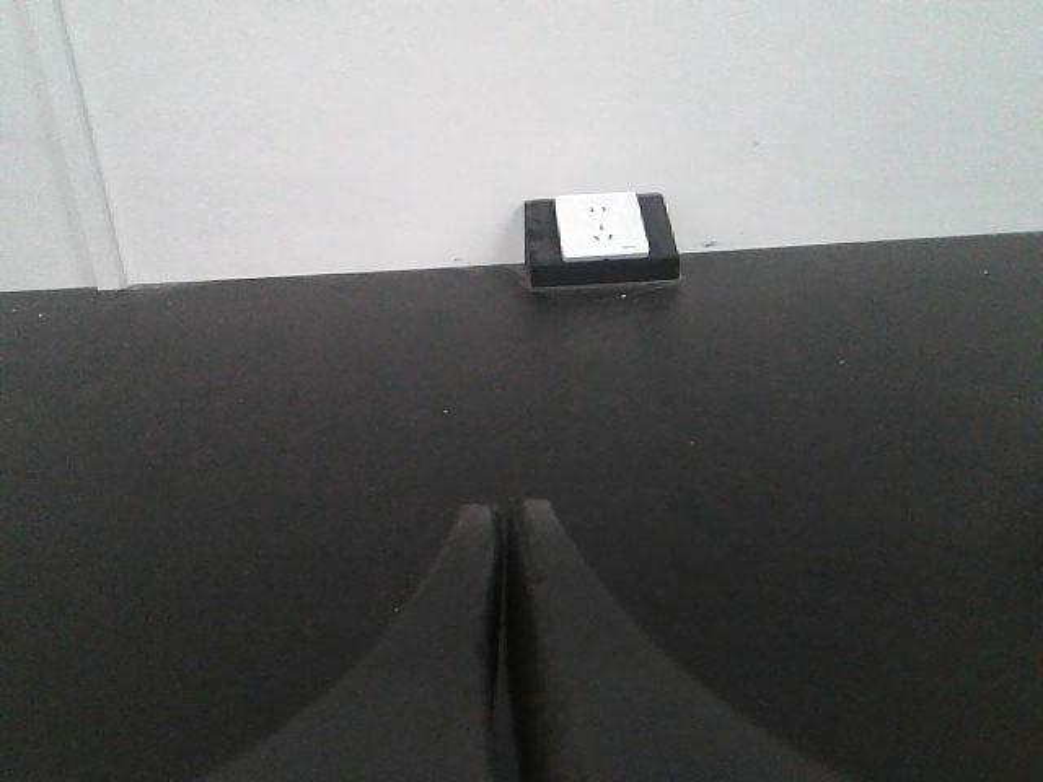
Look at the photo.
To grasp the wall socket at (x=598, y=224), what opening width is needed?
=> 8.5 centimetres
